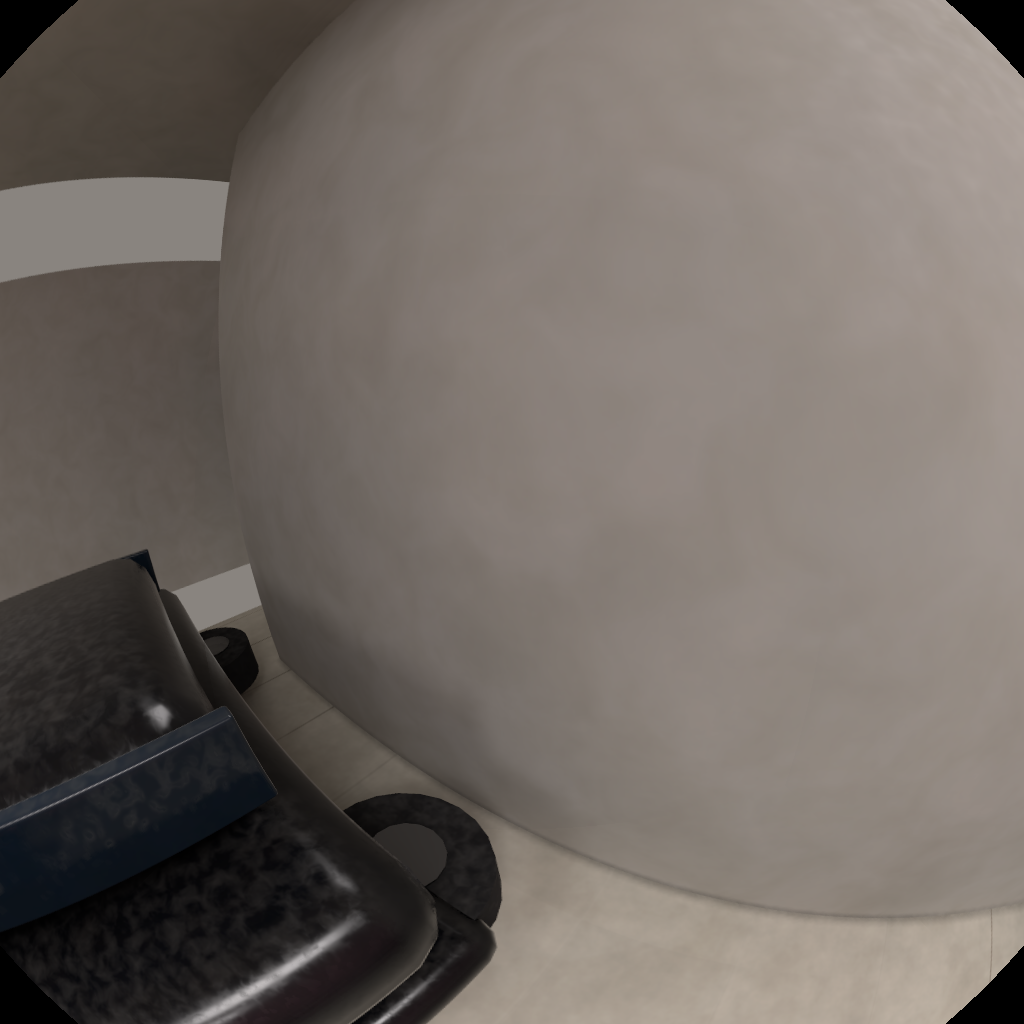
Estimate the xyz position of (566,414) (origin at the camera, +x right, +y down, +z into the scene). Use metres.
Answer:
(0.110, -0.197, 0.797)

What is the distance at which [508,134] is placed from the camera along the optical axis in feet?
2.171

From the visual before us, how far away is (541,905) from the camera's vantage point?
3.161ft

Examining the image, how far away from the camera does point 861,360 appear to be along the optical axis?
450mm

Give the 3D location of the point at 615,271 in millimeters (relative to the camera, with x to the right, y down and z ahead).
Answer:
(195, -454, 654)

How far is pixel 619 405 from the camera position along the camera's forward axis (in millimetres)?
729

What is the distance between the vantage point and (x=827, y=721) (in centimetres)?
59.5

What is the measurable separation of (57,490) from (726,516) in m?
5.494

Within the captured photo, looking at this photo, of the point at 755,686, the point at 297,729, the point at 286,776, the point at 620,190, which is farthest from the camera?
the point at 297,729

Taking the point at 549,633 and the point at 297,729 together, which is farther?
the point at 297,729

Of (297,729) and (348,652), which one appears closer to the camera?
(348,652)

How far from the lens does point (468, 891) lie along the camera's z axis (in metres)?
0.772

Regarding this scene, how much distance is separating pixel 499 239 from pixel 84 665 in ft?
4.504

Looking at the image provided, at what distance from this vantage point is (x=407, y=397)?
104.7 cm

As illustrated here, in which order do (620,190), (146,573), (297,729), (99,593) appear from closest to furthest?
(620,190)
(99,593)
(146,573)
(297,729)

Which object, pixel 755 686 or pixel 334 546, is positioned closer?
pixel 755 686

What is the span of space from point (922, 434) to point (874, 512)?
164 mm

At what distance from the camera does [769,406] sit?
570mm

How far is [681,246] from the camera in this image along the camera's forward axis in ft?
1.870

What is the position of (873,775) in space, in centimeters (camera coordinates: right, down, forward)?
(84.5, 61.6, 52.4)

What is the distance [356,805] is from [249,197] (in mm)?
2978

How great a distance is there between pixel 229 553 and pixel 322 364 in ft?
14.207

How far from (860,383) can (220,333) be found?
2959mm
